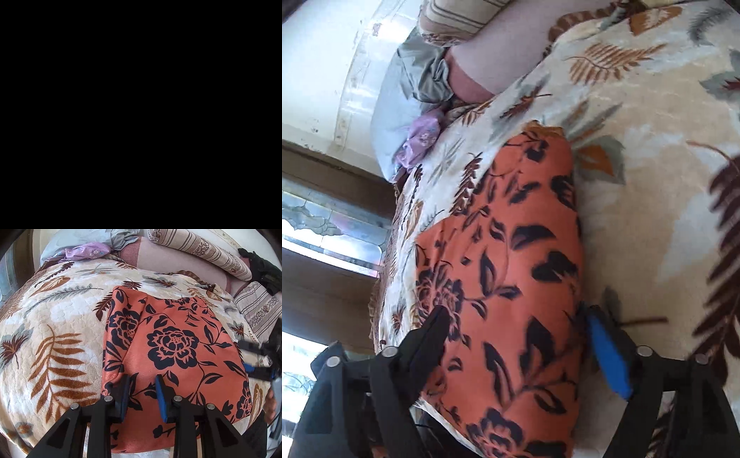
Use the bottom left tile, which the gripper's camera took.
Query: I want to know how far point <169, 401> is from the camera.
Result: roughly 7.5 centimeters
Query: If you measured from the camera, how much farther would point <216, 347> be than point <199, 375>?
Result: roughly 3.0 centimeters
Query: Tell me how far into the scene the cream leaf-print blanket at <56, 319> sits, measured from the camera.
Result: roughly 17.7 centimeters
